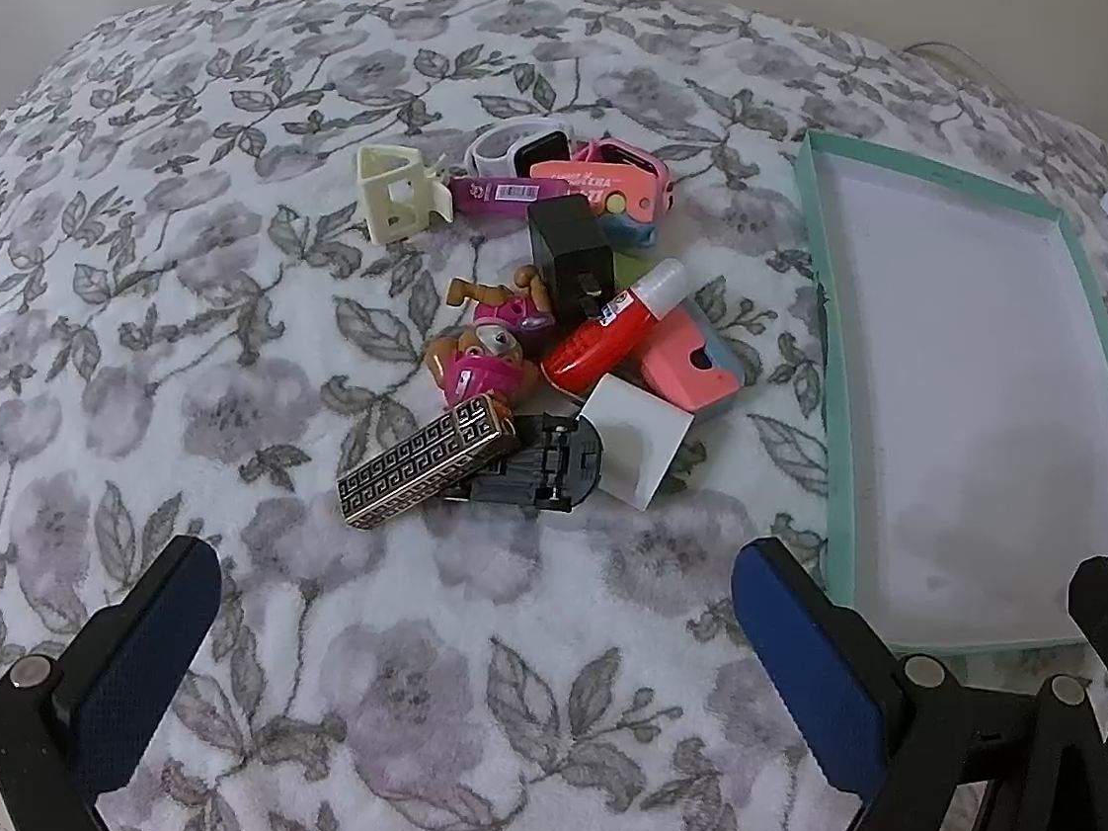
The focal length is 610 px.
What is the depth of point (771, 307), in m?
0.29
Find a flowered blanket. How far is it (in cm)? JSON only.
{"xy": [494, 730], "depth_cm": 20.4}
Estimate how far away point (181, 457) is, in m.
0.28
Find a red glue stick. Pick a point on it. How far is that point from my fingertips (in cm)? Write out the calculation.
Where the fingertips would meet: at (471, 527), depth ≈ 13.1 cm
Red glue stick: at (598, 343), depth ≈ 25.5 cm
Ahead = object depth - fingertip depth = 25.5 - 13.1 = 12.4 cm
Right of the fingertips ≈ 5.4 cm
Down from the fingertips ≈ -4.6 cm
Total distance = √(ahead² + right² + down²) = √(12.4² + 5.4² + (-4.6)²) = 14.3 cm
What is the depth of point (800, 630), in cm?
8.0
